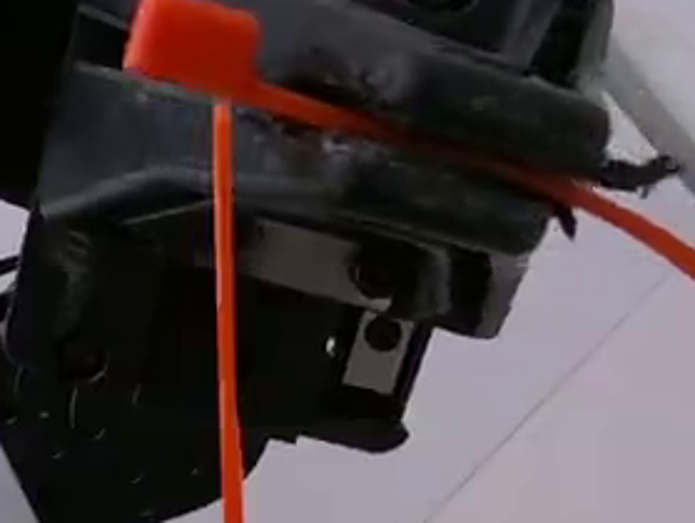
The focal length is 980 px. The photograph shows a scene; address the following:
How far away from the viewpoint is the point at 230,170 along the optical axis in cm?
8.2

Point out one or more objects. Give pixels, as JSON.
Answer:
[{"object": "thin strap", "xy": [230, 494]}]

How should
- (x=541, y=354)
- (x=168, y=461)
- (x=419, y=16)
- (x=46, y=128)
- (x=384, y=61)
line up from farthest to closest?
(x=541, y=354) > (x=168, y=461) > (x=46, y=128) > (x=419, y=16) > (x=384, y=61)

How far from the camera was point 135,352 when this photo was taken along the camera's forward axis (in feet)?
0.457

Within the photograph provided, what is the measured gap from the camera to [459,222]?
6.8 cm

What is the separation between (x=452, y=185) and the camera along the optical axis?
6.7 centimetres

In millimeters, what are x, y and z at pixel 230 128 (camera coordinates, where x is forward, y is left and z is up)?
(81, 10, 11)

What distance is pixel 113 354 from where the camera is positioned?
13.9 centimetres

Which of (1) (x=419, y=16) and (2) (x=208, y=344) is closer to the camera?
(1) (x=419, y=16)

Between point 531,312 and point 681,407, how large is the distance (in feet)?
0.554

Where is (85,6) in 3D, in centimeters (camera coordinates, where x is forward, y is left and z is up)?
(12.6, 3.4, 3.3)

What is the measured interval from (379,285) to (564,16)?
40 mm

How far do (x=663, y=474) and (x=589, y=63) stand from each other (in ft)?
1.993

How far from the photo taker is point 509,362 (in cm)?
85.5

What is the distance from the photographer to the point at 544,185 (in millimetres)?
69

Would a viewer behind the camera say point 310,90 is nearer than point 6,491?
Yes

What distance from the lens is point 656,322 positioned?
838 mm
